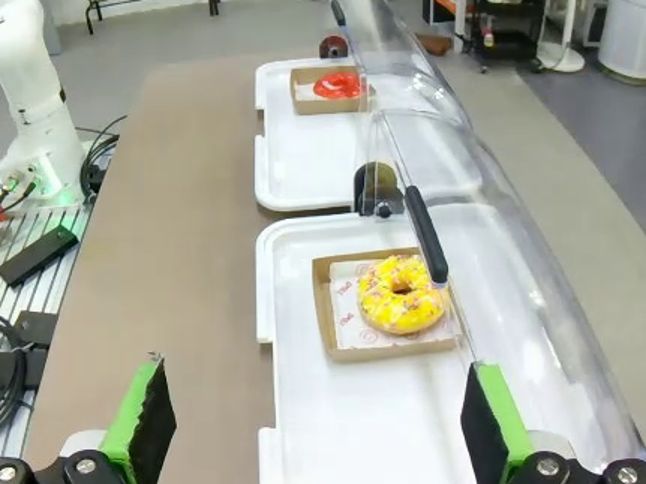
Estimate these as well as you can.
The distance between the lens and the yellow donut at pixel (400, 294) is 0.559 meters.
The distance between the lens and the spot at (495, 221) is 0.412 meters.
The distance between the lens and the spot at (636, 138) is 2.442 meters.
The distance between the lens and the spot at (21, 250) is 0.862 meters.
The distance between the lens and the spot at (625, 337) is 1.538 meters.
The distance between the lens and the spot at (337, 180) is 0.741 meters.
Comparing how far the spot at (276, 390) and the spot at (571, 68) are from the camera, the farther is the spot at (571, 68).
